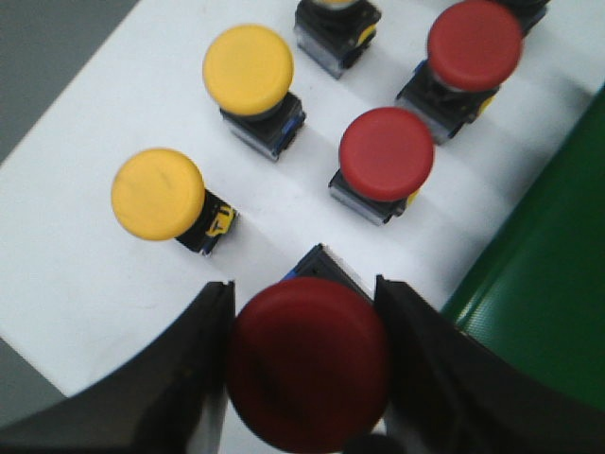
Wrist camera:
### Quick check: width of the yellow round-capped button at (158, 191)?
1.5 in

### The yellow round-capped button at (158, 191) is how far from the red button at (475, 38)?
5.6 in

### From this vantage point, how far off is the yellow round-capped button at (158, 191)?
7.4 in

